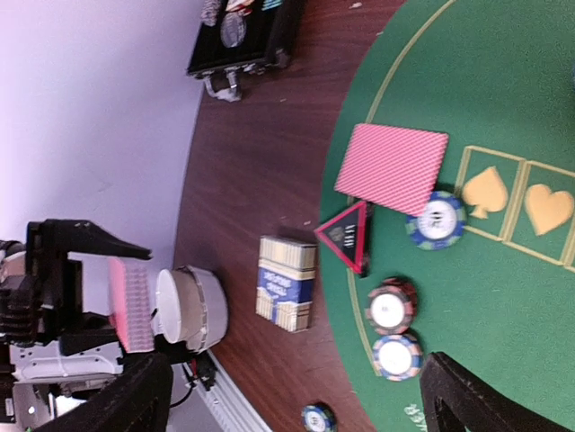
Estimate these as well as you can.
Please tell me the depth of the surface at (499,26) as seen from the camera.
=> Approximately 6 inches
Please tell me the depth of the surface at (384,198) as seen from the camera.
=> Approximately 9 inches
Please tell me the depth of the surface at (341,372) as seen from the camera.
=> Approximately 10 inches
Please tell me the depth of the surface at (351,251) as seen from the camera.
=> Approximately 10 inches
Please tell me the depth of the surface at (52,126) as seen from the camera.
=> Approximately 17 inches
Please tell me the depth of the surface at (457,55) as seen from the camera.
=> Approximately 7 inches
